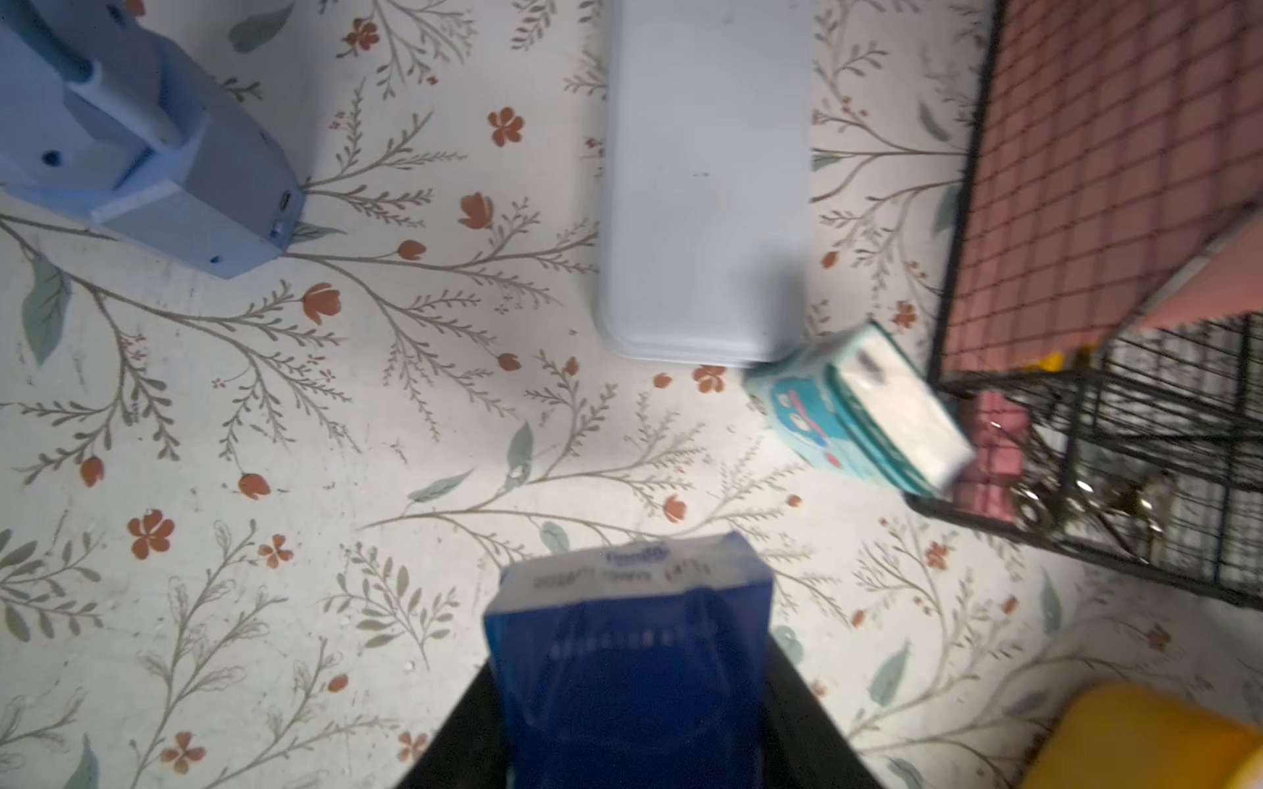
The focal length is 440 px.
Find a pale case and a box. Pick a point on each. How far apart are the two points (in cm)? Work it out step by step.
Pale case: at (706, 183), depth ~ 18.3 cm
Box: at (1147, 738), depth ~ 19.0 cm
Gap across the image ~ 29.2 cm
Depth gap = 19.0 - 18.3 = 0.7 cm
Straight-line distance = sqrt(gap across the image**2 + depth gap**2) = sqrt(29.2**2 + 0.7**2) = 29.2 cm
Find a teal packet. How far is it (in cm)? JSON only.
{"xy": [853, 410], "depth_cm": 14.2}
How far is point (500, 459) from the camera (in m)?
0.193
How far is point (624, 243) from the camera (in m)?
0.178
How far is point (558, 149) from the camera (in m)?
0.205
